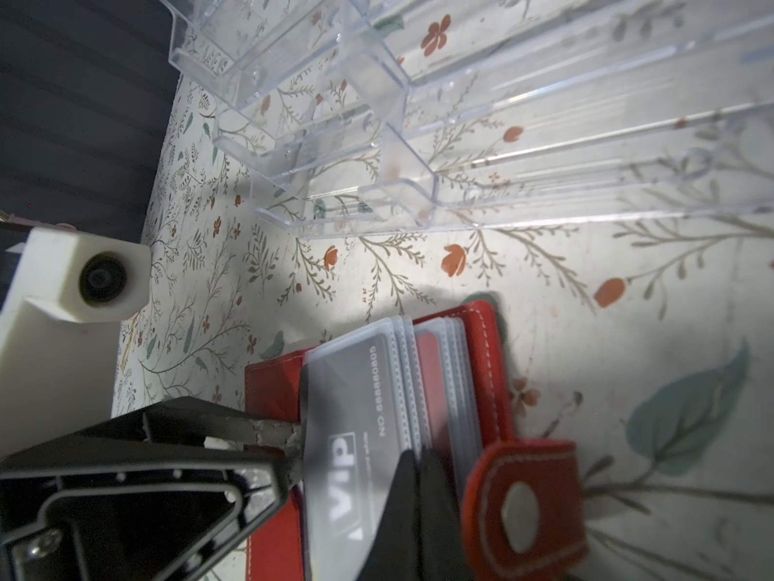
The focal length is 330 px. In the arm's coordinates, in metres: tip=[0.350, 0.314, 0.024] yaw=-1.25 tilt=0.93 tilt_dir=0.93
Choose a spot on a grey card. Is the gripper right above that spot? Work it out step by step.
Grey card: pixel (352, 451)
Going straight down, the gripper lands at: (456, 460)
Offset right in the picture: about -0.024 m
Offset up in the picture: about 0.004 m
Picture right, in the arm's axes = (cos(yaw), sin(yaw)) = (cos(-1.25), sin(-1.25)) = (0.315, -0.949)
Picture up, in the arm's axes = (-sin(yaw), cos(yaw)) = (0.949, 0.315)
Move = offset right * picture right + offset up * picture up = -0.024 * (0.315, -0.949) + 0.004 * (0.949, 0.315) = (-0.004, 0.024) m
Goal = tip + move = (0.350, 0.314) + (-0.004, 0.024) = (0.346, 0.338) m
Length of the move = sqrt((-0.004)^2 + 0.024^2) = 0.024 m
Lined up (within 0.02 m)? 0.024 >= 0.02, so no
